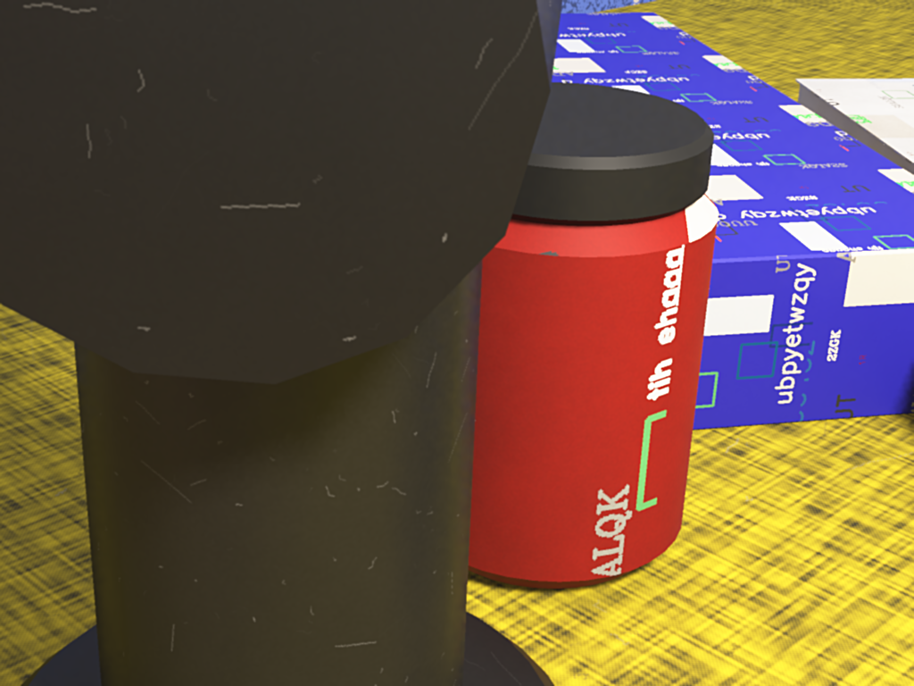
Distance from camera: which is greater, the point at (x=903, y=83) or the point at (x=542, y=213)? point at (x=903, y=83)
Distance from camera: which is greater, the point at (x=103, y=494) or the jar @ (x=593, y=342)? jar @ (x=593, y=342)
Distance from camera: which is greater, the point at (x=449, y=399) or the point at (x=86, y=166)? point at (x=449, y=399)
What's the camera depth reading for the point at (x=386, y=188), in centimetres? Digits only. 15.9
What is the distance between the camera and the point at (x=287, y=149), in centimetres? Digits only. 15.8
